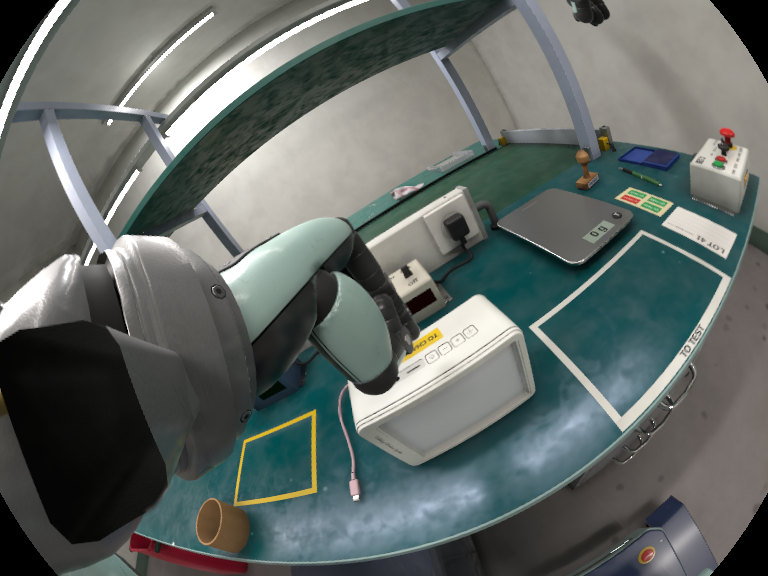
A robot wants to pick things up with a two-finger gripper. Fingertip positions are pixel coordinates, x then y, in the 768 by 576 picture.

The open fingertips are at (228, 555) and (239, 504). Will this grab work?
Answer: Yes

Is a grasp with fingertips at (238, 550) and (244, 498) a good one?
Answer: No

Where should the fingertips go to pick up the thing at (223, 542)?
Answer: [[231, 555], [239, 504]]

